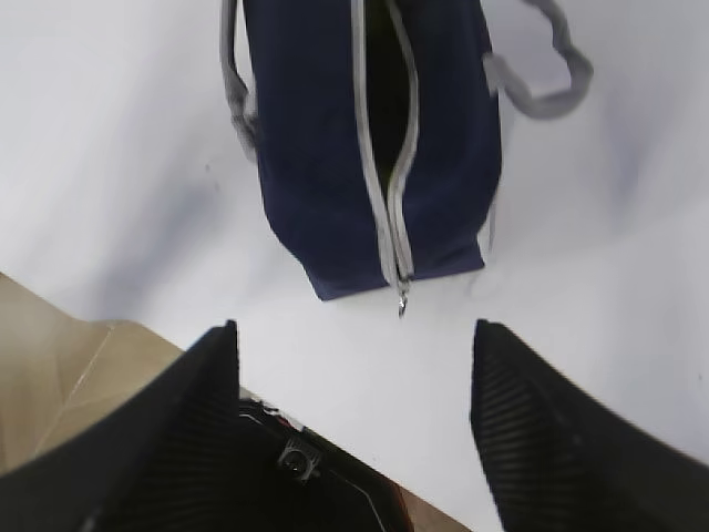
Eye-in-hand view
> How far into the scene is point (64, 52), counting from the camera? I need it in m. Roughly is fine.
0.54 m
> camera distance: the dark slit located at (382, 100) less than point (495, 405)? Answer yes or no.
no
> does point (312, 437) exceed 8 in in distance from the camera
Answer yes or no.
yes
